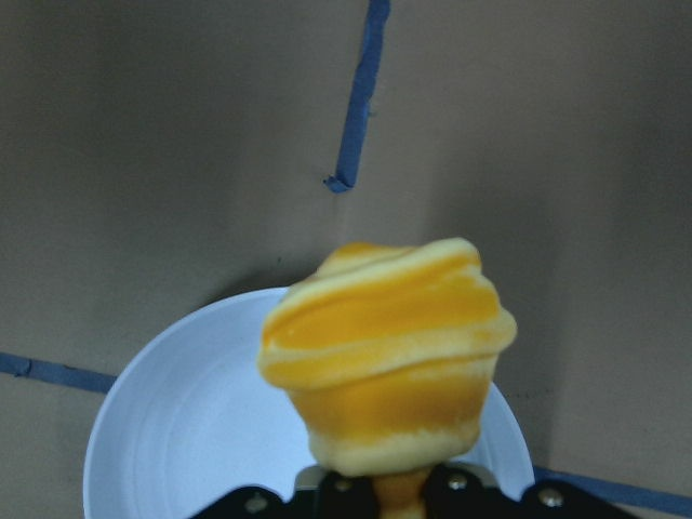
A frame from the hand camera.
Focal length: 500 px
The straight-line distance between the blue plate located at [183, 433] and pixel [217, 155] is 5.2 in.
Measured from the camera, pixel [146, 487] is 9.3 in away.
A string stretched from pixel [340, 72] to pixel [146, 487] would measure 8.4 in.
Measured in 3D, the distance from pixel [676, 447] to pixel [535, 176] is 5.7 in.
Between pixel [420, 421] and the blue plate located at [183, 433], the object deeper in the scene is the blue plate located at [183, 433].
